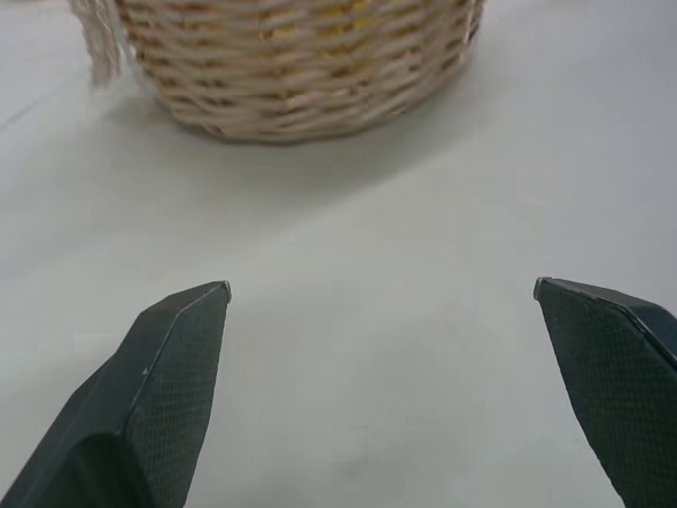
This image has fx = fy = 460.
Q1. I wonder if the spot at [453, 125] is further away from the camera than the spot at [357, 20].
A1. yes

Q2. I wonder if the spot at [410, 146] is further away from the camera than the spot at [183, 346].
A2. yes

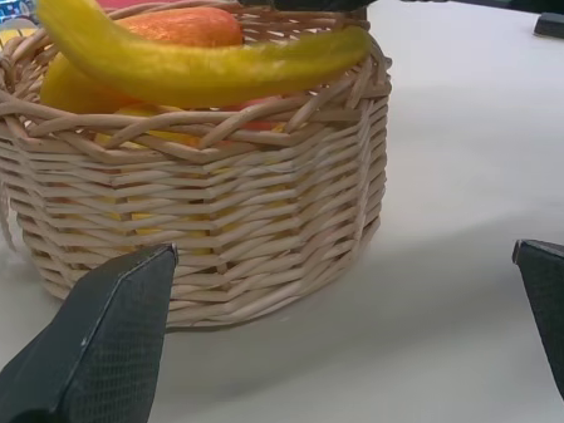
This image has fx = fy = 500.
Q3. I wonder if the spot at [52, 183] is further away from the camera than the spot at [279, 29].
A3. no

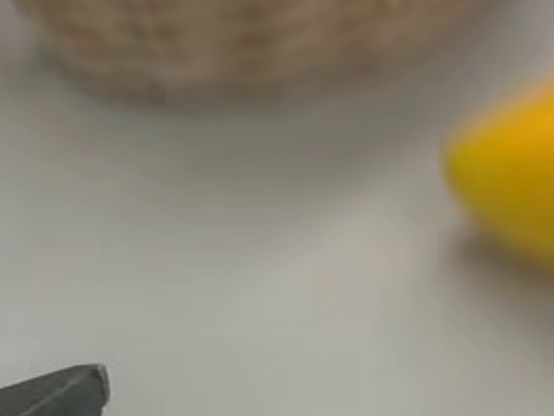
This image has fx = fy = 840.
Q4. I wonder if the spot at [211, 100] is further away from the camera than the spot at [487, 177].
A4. yes

